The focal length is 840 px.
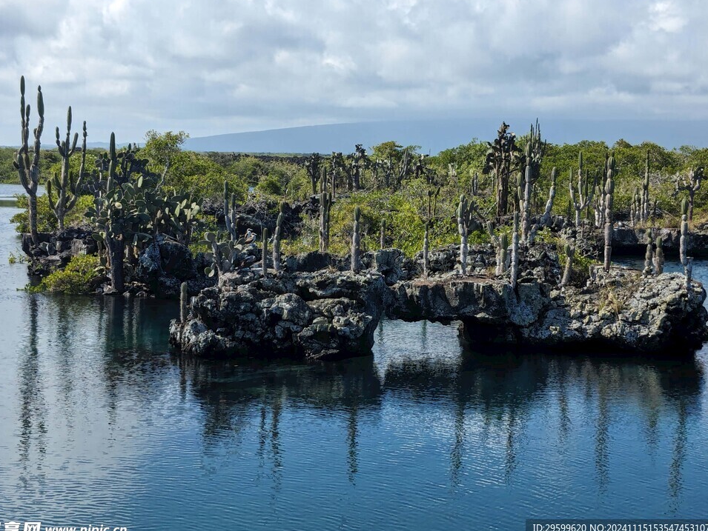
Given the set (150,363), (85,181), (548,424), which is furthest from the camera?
(85,181)

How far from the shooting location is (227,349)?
40.1 metres

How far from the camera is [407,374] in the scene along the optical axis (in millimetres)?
38675

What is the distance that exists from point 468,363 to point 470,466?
1279cm

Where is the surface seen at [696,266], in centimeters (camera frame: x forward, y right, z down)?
(7459, 3033, 7)

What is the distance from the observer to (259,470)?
89.8ft

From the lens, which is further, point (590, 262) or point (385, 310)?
point (590, 262)

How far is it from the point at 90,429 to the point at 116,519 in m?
7.61

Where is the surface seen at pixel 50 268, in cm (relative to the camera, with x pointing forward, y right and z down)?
(6439, -2332, 23)

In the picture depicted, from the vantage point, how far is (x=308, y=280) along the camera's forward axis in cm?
4165

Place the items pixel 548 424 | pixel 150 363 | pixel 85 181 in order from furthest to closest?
pixel 85 181
pixel 150 363
pixel 548 424

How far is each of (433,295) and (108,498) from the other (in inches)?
830

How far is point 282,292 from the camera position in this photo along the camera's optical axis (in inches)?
1627

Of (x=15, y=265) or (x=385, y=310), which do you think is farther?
(x=15, y=265)

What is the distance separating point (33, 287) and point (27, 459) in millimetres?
32998

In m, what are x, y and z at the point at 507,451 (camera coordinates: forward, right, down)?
(29.39, 5.36, 6.50)

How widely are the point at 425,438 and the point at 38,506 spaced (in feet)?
43.3

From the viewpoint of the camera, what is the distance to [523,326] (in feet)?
140

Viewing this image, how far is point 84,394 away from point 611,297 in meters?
25.6

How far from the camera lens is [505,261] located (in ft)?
148

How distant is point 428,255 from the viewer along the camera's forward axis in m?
55.4

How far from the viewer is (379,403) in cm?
3442

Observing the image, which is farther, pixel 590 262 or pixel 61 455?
pixel 590 262
